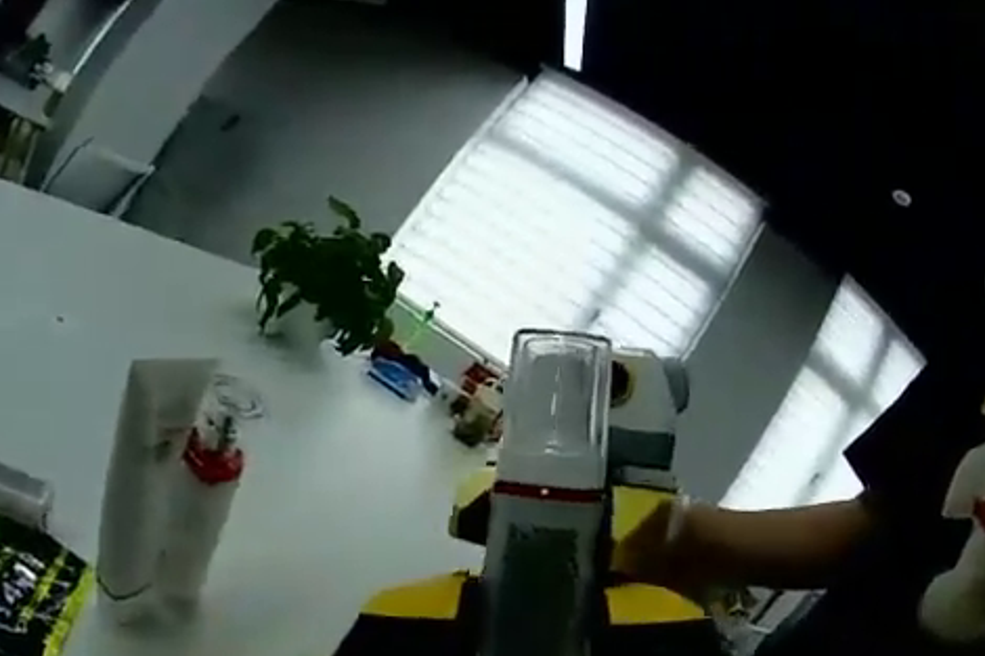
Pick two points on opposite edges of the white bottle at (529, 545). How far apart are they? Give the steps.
True span ≈ 2.8 cm
Endpoints: (484, 541), (597, 551)
Span in pixels = √((597 - 484)² + (551 - 541)²) = 113 px
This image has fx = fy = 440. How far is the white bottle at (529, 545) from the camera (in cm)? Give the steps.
Distance from the camera = focal length · true span / span in pixels = 440 · 2.8 / 113 = 10.9 cm
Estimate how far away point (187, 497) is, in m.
0.189
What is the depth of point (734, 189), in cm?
236.9
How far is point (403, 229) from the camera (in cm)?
243.2
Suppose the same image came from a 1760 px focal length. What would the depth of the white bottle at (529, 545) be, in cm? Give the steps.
Distance from the camera = focal length · true span / span in pixels = 1760 · 2.8 / 113 = 43.6 cm
